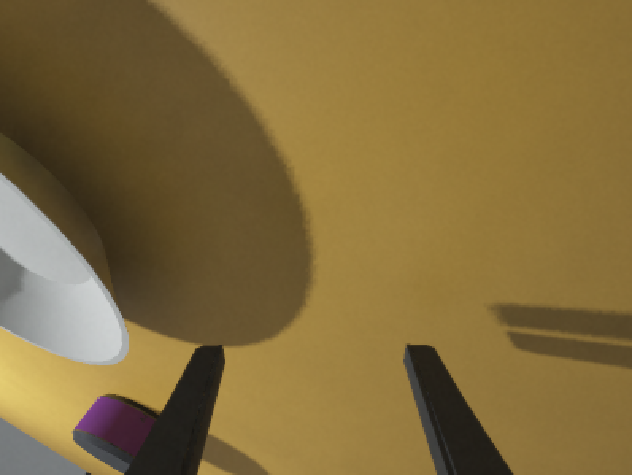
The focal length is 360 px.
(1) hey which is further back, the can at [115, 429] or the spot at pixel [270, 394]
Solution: The can at [115, 429].
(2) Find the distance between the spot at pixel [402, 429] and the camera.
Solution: ~15.8cm.
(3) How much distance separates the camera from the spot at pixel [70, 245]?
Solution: ~9.4cm.
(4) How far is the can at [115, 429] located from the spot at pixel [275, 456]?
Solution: ~12.1cm.
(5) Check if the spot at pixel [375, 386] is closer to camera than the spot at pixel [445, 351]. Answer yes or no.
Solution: No.
